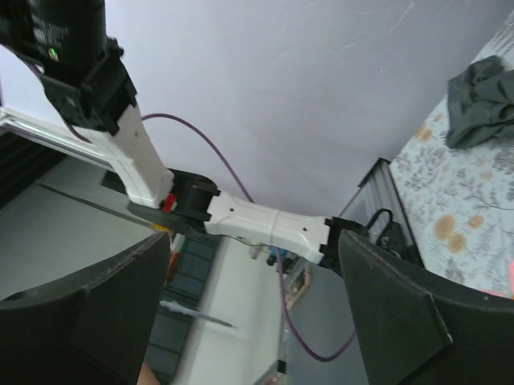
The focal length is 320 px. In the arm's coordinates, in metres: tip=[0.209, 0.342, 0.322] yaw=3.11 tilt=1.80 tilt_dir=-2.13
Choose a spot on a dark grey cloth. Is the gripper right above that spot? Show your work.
Dark grey cloth: pixel (480, 94)
Spot straight below the gripper: right of the image
Gap right in the image ≈ 0.189 m (measured in the arm's xy plane; from this camera angle, the point appears left of the landing spot)
Gap up in the image ≈ 0.307 m
Image right, in the arm's axes = (cos(yaw), sin(yaw)) = (cos(3.11), sin(3.11)) = (-1.000, 0.032)
Image up, in the arm's axes = (-sin(yaw), cos(yaw)) = (-0.032, -1.000)
Move = gap right × image right + gap up × image up = 0.189 × (-1.000, 0.032) + 0.307 × (-0.032, -1.000) = (-0.199, -0.301) m
Goal = tip + move = (0.209, 0.342) + (-0.199, -0.301) = (0.010, 0.041) m
Distance to move = √((-0.199)² + (-0.301)²) = 0.361 m
Lined up (within 0.02 m)? 0.361 ≥ 0.02, so no
